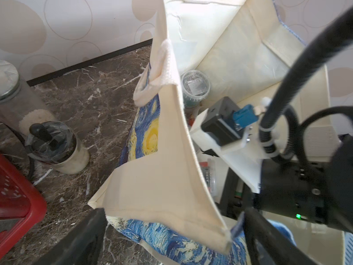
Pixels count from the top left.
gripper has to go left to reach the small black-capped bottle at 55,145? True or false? True.
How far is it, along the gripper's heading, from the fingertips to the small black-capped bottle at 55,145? 13.4 cm.
